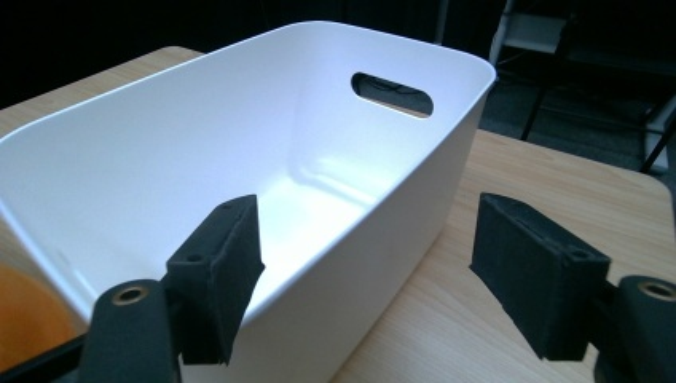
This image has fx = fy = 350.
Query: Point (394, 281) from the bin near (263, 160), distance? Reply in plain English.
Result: Taking depth into account, point (394, 281) and the bin near (263, 160) are 17.8 centimetres apart.
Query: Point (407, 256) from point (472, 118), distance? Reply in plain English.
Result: Taking depth into account, point (407, 256) and point (472, 118) are 9.8 centimetres apart.
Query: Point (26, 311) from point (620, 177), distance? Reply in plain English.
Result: Taking depth into account, point (26, 311) and point (620, 177) are 55.6 centimetres apart.
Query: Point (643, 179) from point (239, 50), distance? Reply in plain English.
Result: Taking depth into account, point (643, 179) and point (239, 50) are 43.2 centimetres apart.
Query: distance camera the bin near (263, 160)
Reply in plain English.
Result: In camera coordinates, the bin near (263, 160) has a depth of 34.1 centimetres.
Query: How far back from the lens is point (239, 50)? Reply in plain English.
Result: The distance from the camera to point (239, 50) is 29.0 centimetres.
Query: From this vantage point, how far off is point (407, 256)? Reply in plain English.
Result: Measured from the camera, point (407, 256) is 23.2 centimetres away.
